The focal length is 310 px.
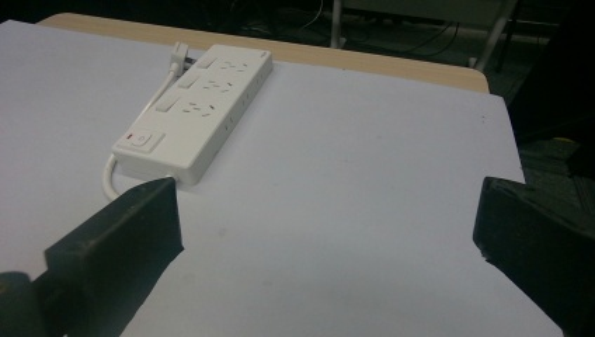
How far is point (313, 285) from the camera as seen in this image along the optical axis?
221 mm

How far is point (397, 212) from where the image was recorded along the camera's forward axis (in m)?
0.261

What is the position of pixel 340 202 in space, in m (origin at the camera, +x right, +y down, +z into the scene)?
(0.038, 0.031, 0.269)

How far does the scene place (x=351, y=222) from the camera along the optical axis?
25.5 cm

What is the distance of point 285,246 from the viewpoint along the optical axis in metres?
0.242

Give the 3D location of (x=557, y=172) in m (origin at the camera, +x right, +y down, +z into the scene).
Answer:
(0.940, 0.015, 1.091)

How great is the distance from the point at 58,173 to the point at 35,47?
31.2 cm

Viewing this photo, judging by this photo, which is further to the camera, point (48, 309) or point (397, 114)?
point (397, 114)

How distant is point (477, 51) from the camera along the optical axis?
1682 mm

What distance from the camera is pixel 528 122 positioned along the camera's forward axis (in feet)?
3.562

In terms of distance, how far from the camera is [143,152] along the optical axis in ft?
0.915

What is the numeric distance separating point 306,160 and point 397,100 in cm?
14.7

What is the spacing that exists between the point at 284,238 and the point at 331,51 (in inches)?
13.94

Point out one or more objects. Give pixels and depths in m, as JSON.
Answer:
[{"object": "power strip", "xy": [199, 101], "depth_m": 0.330}]

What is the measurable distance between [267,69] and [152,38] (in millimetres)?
274

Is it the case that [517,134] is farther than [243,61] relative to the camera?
Yes

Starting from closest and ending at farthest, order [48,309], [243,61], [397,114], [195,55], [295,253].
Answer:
[48,309], [295,253], [397,114], [243,61], [195,55]

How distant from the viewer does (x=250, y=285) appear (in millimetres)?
221
